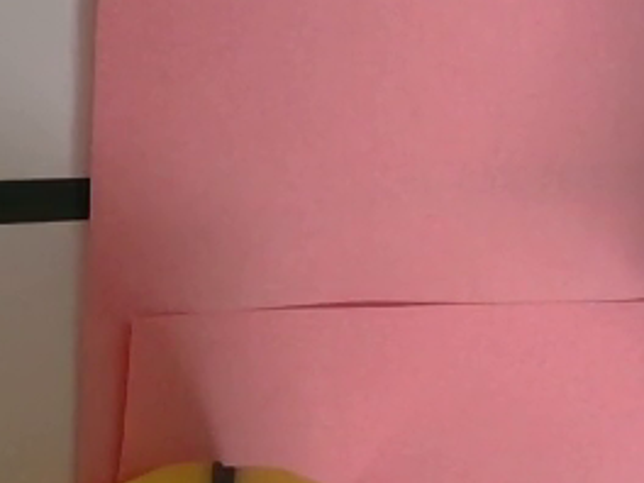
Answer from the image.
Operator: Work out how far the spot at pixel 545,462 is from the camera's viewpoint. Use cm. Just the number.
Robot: 12.0
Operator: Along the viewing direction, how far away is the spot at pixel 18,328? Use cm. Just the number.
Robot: 8.7
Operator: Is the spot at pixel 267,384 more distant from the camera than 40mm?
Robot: yes
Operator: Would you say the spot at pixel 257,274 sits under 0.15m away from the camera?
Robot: yes
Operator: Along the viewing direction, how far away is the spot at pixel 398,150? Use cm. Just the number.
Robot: 10.7
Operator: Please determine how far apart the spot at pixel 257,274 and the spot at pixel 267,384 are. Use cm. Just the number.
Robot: 1.1
